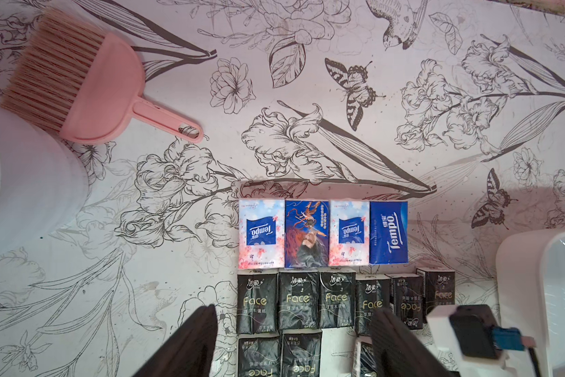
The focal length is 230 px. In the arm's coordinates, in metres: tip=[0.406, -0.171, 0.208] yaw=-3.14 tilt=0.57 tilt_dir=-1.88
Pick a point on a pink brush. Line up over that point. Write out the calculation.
Pink brush: pixel (84, 84)
Spot straight below the gripper: (267, 249)
Gap right in the image ≈ -0.198 m
Gap up in the image ≈ 0.168 m
Image right, in the arm's axes = (cos(yaw), sin(yaw)) = (cos(-3.14), sin(-3.14)) = (-1.000, -0.002)
Image up, in the arm's axes = (-sin(yaw), cos(yaw)) = (0.002, -1.000)
Move = gap right · image right + gap up · image up = -0.198 · (-1.000, -0.002) + 0.168 · (0.002, -1.000) = (0.198, -0.168) m
Target = tip + move = (0.406, -0.171) + (0.198, -0.168) = (0.604, -0.339) m
Length of the move = √(0.198² + (-0.168)²) = 0.260 m
Lined up to begin with (within 0.02 m)? 0.260 ≥ 0.02, so no
